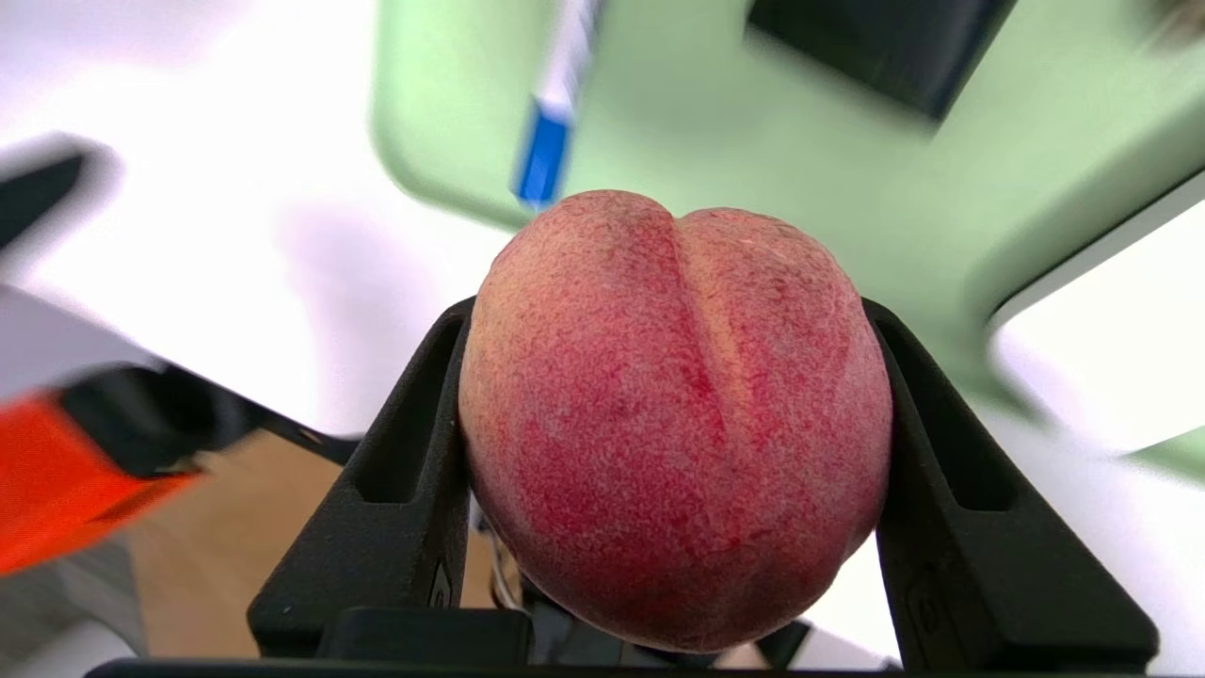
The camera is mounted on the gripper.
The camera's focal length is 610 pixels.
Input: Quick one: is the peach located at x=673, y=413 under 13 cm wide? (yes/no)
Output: Yes.
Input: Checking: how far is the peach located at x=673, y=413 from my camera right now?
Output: Roughly 7.3 cm.
